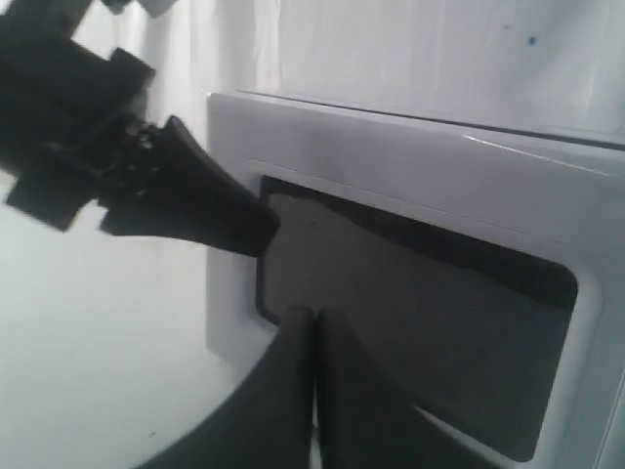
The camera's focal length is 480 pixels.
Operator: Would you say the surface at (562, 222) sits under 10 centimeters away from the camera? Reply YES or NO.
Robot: NO
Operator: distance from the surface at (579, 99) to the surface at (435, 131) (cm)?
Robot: around 41 centimeters
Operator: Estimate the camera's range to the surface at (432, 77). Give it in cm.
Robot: around 69 centimeters
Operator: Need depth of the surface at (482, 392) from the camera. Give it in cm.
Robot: around 29 centimeters
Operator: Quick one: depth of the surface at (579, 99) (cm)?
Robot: around 60 centimeters
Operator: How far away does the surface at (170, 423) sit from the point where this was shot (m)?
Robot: around 0.38 meters
